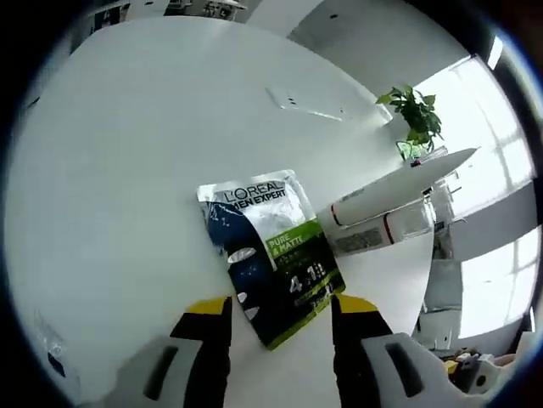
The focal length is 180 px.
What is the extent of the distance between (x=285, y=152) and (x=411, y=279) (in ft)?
1.387

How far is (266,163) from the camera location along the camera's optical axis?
0.621ft

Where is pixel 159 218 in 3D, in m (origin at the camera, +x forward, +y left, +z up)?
(0.114, 0.091, -0.002)

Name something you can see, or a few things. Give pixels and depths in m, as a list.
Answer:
- potted green plant (416,115): 0.608 m
- flat white panel (310,104): 0.307 m

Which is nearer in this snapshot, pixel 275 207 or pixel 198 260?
pixel 198 260

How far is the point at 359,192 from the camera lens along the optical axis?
0.149m

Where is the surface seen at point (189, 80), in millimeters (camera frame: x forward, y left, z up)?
(166, 121, 180)

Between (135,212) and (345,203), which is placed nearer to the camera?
(135,212)

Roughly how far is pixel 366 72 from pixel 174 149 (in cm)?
236.1

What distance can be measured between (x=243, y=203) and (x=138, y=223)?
91 mm

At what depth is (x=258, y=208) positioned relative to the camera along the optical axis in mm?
162

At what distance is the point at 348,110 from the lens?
0.442m

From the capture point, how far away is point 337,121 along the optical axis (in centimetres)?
34.7

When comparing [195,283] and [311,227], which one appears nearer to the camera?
[195,283]

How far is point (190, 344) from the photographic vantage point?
56 mm

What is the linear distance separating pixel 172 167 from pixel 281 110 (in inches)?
7.40

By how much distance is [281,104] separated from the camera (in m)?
0.248

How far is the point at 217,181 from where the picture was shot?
0.496 feet
